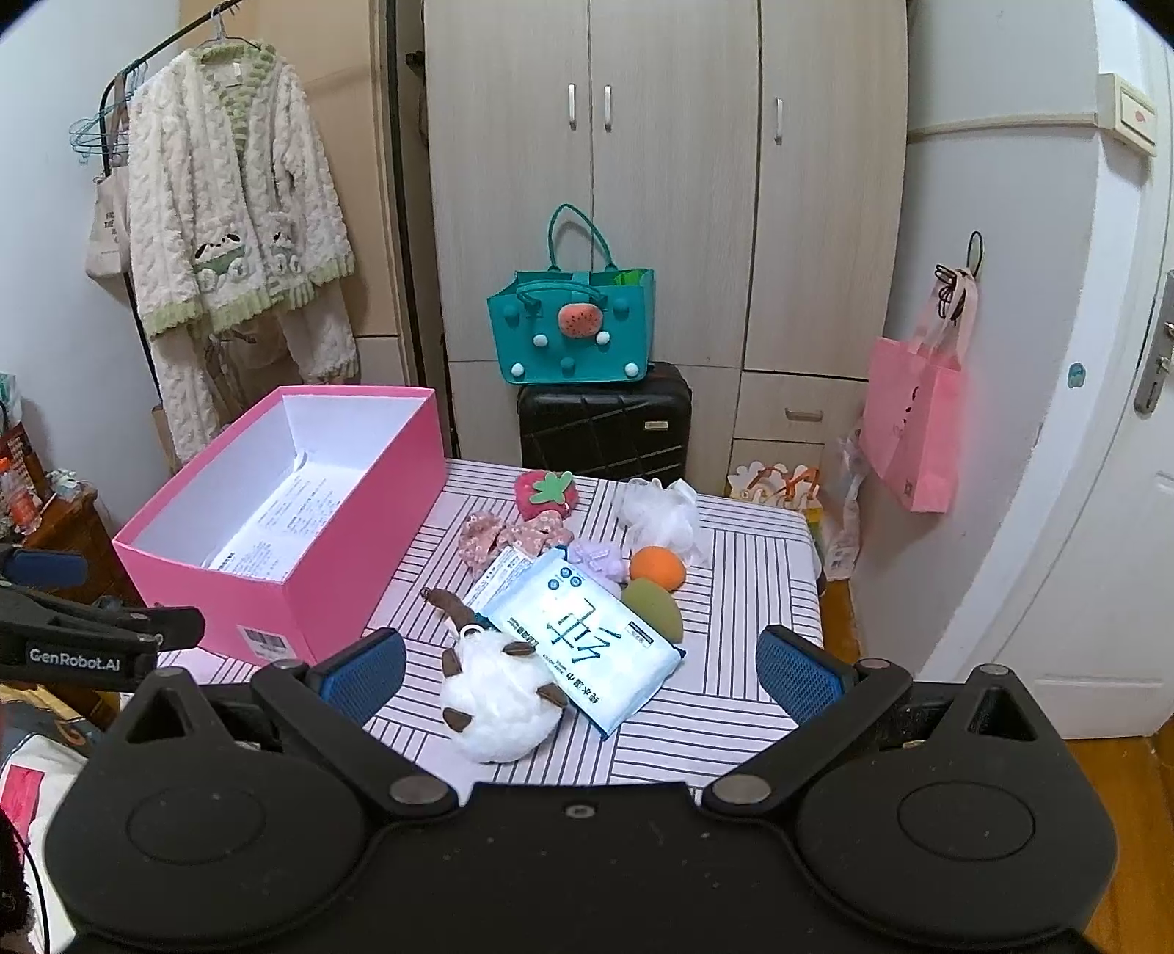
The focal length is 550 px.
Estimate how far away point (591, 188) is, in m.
1.012
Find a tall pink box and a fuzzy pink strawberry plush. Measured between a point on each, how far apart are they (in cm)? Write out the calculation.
Tall pink box: at (287, 528), depth ≈ 52.1 cm
Fuzzy pink strawberry plush: at (540, 492), depth ≈ 51.6 cm
Gap in the image plane ≈ 27.5 cm
Depth gap = 52.1 - 51.6 = 0.5 cm
Total distance = √(gap in the image plane² + depth gap²) = √(27.5² + 0.5²) = 27.5 cm
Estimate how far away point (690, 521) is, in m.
0.479
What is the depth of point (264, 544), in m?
0.499
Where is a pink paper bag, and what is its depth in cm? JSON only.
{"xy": [910, 439], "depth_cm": 85.0}
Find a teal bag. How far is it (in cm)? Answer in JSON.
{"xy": [560, 326], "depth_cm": 101.3}
